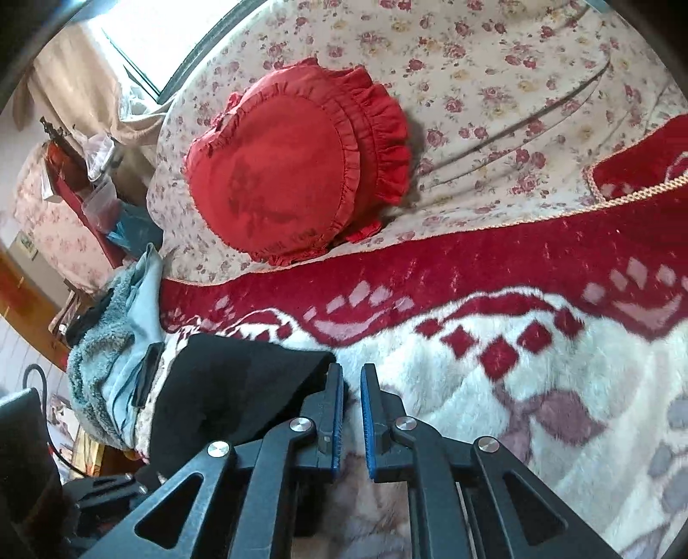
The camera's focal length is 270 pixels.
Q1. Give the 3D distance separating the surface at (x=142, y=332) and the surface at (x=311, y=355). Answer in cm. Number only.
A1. 59.1

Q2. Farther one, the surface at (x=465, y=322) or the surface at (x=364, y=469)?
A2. surface at (x=465, y=322)

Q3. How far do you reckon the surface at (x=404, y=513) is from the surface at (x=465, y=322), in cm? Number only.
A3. 13.7

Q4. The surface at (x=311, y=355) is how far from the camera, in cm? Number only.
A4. 16.4

